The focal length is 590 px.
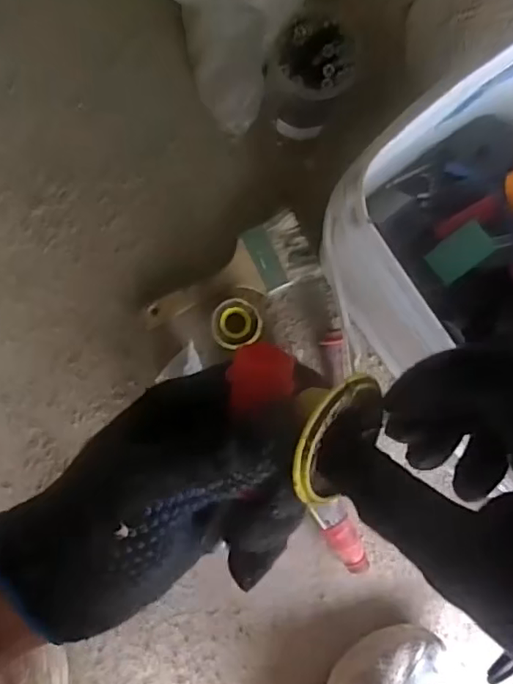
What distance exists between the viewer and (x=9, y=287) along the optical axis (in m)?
0.619

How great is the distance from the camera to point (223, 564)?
65.3 centimetres

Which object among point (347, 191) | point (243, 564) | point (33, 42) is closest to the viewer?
point (243, 564)

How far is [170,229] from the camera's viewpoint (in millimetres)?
633

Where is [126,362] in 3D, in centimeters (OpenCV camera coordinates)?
(-14.2, 2.3, 63.6)

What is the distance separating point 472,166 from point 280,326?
25.0 centimetres

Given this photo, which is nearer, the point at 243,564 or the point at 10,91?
the point at 243,564

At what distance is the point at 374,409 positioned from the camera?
243mm

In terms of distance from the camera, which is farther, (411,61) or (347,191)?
(411,61)

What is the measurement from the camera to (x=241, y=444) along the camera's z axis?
0.712 ft

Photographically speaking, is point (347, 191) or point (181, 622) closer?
point (347, 191)

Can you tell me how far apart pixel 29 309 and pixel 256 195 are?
272mm

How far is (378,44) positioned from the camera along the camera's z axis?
25.17 inches

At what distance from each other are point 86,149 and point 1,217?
0.115 meters

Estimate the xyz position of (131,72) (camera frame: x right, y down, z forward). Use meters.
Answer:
(-0.133, -0.286, 0.626)

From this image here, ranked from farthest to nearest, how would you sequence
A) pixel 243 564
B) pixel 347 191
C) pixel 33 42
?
pixel 33 42 > pixel 347 191 > pixel 243 564

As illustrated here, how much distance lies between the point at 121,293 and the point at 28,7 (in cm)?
30.8

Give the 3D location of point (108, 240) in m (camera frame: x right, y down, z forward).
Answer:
(-0.160, -0.110, 0.631)

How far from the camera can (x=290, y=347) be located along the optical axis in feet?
2.122

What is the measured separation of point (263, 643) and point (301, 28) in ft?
2.045

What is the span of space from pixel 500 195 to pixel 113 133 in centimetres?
40.2

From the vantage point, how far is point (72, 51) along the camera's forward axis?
62.1cm

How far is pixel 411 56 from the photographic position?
0.643m
